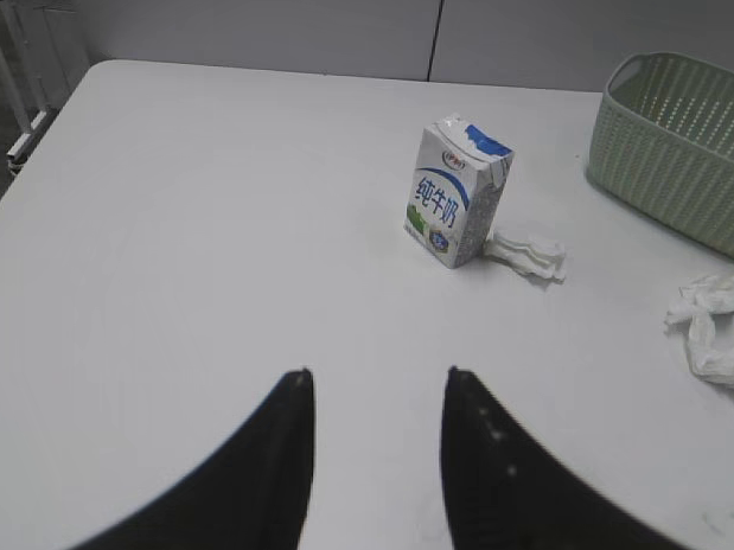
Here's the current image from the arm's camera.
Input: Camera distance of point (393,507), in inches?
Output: approximately 13.8 inches
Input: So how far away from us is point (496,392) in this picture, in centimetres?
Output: approximately 41.2 centimetres
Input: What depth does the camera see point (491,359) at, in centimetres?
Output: approximately 43.1 centimetres
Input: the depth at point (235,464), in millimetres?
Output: approximately 83 millimetres
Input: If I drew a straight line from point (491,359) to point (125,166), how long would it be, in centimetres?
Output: approximately 37.7 centimetres
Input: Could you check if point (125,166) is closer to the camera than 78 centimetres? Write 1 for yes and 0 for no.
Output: 1
